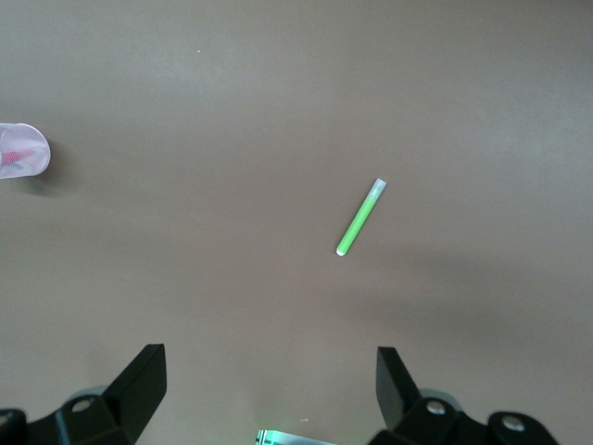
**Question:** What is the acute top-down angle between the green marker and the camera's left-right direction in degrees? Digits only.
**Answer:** 62

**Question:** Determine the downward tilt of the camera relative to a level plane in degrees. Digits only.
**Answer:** 77

